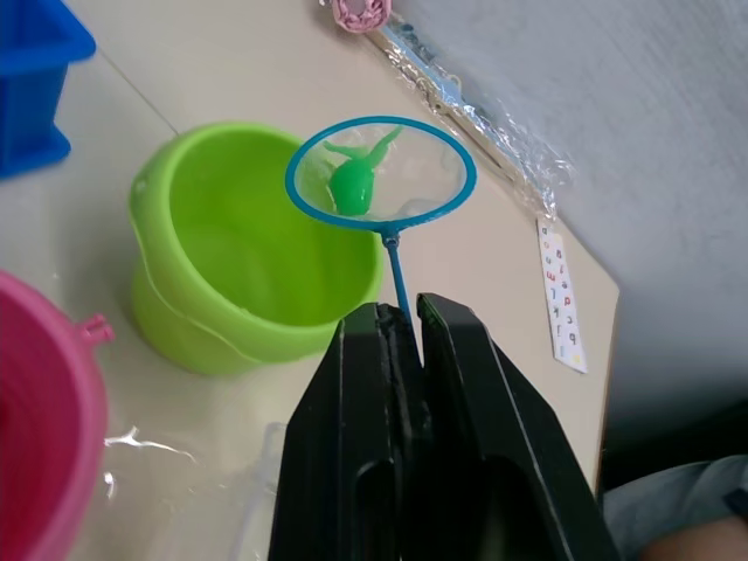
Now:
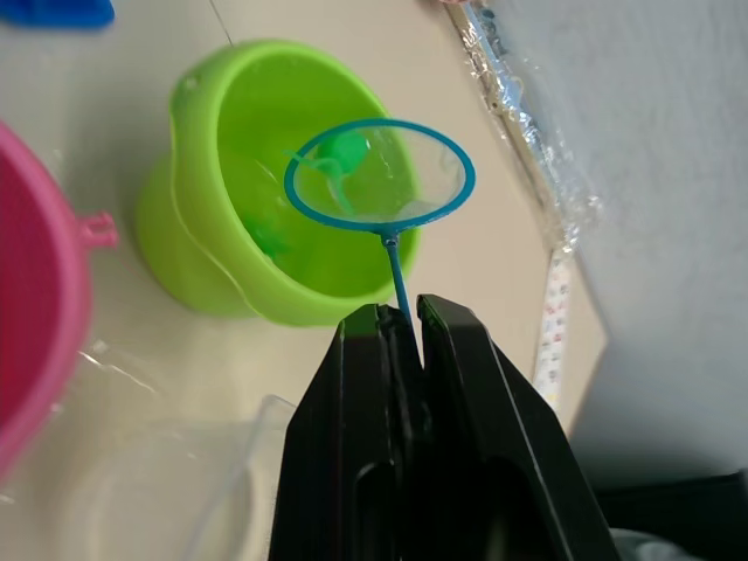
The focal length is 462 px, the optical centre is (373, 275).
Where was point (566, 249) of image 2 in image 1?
[549, 215]
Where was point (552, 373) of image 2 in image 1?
[572, 336]
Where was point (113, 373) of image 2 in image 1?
[150, 449]
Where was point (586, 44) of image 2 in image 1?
[504, 26]
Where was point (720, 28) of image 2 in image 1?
out of view
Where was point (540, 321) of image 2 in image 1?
[545, 290]
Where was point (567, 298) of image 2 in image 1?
[565, 261]
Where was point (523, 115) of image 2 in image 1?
[467, 107]
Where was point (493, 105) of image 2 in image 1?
[437, 107]
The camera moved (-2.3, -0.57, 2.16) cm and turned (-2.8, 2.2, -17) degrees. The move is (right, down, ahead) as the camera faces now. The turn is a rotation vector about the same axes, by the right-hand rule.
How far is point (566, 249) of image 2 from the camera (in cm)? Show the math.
Match in image 1: (549, 215)
Lens distortion: small
With the camera's turn undone = (549, 215) rotated by (2.8, -2.2, 17) degrees = (543, 244)
Shift in x = 543 - 566 = -23 px
Pixels from centre = 543 - 373 = 170 px
Depth = (focal length · move right - pixels from centre · move ahead) / shift = (462 · (-2.3) - 170 · 2.16) / (-23) = (-1062.6 - 367.2) / (-23) = -1429.8 / (-23) = 62.2 cm
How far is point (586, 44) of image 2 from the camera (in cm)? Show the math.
Match in image 1: (504, 26)
Lens distortion: small
With the camera's turn undone = (504, 26) rotated by (2.8, -2.2, 17) degrees = (559, 48)
Shift in x = 559 - 586 = -27 px
Pixels from centre = 559 - 373 = 186 px
Depth = (focal length · move right - pixels from centre · move ahead) / shift = (462 · (-2.3) - 186 · 2.16) / (-27) = (-1062.6 - 401.76) / (-27) = -1464.36 / (-27) = 54.2 cm
